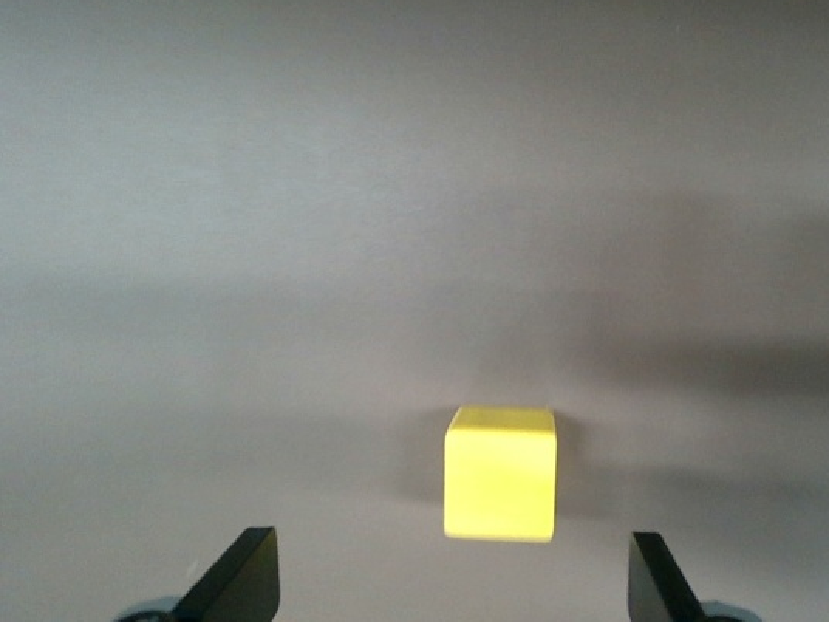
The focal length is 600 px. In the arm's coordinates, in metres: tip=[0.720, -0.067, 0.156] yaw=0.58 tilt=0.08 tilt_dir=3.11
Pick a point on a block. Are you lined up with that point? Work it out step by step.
Block: pixel (500, 449)
Spot straight below the gripper: (487, 448)
Error right in the image ≈ 0.005 m
Error up in the image ≈ -0.001 m
Image right, in the arm's axes = (cos(yaw), sin(yaw)) = (cos(0.58), sin(0.58)) = (0.836, 0.548)
Image up, in the arm's axes = (-sin(yaw), cos(yaw)) = (-0.548, 0.836)
Move = error right · image right + error up · image up = 0.005 · (0.836, 0.548) + (-0.001) · (-0.548, 0.836) = (0.005, 0.002) m
Target = tip + move = (0.720, -0.067) + (0.005, 0.002) = (0.725, -0.065) m
Distance to move = √(0.005² + 0.002²) = 0.005 m
Lined up (within 0.02 m)? 0.005 < 0.02, so yes
